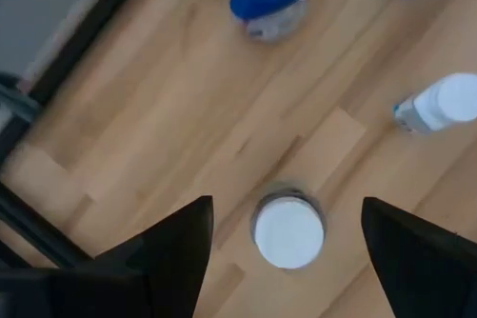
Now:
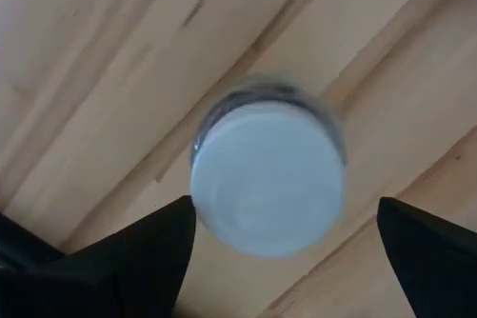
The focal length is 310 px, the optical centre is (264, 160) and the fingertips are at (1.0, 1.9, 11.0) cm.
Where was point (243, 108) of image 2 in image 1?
[275, 201]
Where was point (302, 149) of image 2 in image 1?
[304, 219]
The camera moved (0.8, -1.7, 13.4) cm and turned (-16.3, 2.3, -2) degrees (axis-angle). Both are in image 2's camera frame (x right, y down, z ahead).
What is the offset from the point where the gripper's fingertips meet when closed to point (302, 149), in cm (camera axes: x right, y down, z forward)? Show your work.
Match in image 1: (304, 219)
Lens distortion: small, but the parallax is too slight for a reliable depth
Estimated depth: about 9.2 cm
Right of the camera = (x - centre x) * depth / focal length = (302 - 264) * 9.2 / 310 = 1.1 cm
Down from the camera = (y - centre y) * depth / focal length = (149 - 160) * 9.2 / 310 = -0.3 cm
From the fingertips = (right, down, depth) - fingertips = (1.1, -0.3, 9.2) - (1.0, 1.9, 11.0) = (0.1, -2.2, -1.8) cm
If I closed now, would that point be between the fingertips? no
